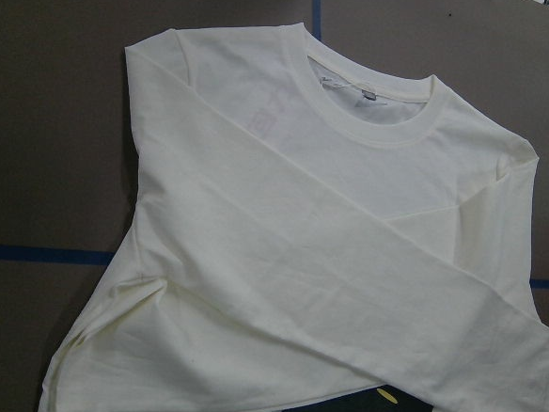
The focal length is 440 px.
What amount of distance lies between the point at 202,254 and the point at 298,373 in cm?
12.1

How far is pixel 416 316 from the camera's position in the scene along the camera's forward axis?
0.401m

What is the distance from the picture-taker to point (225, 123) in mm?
380

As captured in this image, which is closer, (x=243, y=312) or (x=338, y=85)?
(x=243, y=312)

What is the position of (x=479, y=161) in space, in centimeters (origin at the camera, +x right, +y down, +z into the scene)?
(23.3, -5.1, 49.5)

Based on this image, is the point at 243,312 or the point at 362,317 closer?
the point at 243,312

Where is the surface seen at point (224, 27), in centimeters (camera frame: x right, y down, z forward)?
(-4.6, -16.4, 40.3)

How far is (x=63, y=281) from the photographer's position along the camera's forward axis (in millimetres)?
304

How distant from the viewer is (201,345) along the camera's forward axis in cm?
32.7

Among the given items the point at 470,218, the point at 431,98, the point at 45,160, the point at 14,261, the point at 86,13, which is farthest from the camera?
the point at 431,98

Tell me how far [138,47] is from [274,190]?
6.49 inches

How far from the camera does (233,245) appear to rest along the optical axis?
35.3 cm

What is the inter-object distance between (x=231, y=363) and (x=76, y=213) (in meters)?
0.159

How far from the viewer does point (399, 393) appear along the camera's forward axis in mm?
374

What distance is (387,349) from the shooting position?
0.379 metres

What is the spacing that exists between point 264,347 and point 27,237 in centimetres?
18.9

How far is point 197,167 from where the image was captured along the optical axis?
1.182 feet

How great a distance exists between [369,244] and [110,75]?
264 mm

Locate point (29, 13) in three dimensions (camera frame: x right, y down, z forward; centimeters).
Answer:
(-18.9, -14.8, 33.8)

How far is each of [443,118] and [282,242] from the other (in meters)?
0.253

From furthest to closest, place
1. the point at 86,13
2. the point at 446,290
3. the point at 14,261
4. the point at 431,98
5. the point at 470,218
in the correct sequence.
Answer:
the point at 431,98 → the point at 470,218 → the point at 446,290 → the point at 86,13 → the point at 14,261

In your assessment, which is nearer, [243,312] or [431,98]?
[243,312]

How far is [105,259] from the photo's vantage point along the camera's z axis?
0.319 m
